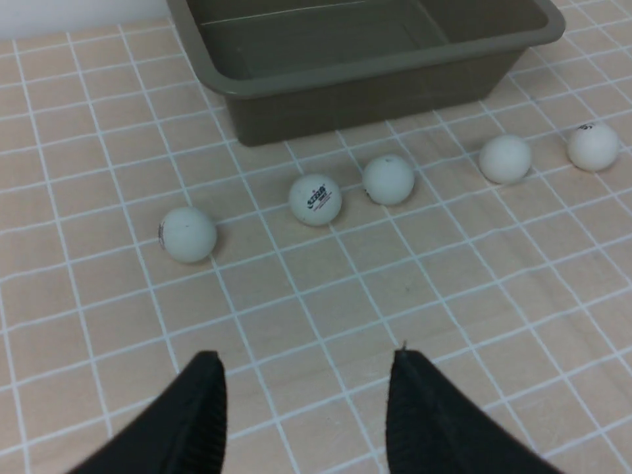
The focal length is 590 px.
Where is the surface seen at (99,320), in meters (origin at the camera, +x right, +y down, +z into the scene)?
(-0.145, 0.056, 0.395)

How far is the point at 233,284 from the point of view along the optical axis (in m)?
0.42

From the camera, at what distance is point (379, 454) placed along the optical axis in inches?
14.31

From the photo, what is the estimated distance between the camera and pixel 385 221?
0.47 meters

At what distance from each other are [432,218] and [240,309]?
0.17 meters

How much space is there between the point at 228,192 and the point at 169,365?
0.488ft

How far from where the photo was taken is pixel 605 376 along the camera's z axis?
41.0 centimetres

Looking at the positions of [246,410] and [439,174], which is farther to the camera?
[439,174]

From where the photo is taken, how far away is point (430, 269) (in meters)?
0.45

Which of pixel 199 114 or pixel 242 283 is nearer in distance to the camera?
pixel 242 283

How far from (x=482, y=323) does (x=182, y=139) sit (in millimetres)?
280

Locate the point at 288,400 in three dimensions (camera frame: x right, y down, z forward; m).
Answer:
(-0.018, 0.104, 0.376)

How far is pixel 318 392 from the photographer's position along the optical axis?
1.253 ft

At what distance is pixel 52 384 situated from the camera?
0.37 meters

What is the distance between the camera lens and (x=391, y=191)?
45.2 centimetres

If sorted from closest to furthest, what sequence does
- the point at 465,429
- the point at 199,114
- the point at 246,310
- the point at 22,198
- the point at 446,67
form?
the point at 465,429, the point at 246,310, the point at 22,198, the point at 446,67, the point at 199,114

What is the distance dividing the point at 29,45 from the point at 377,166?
345 millimetres

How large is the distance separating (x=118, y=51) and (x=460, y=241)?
0.35 meters

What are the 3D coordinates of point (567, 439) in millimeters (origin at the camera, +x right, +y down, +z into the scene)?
(159, 128, 382)

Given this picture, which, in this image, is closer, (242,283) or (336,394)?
(336,394)

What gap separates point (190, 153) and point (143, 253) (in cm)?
10.3

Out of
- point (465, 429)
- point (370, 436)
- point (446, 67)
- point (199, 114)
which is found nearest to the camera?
point (465, 429)

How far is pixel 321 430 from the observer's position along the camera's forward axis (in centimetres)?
36.8
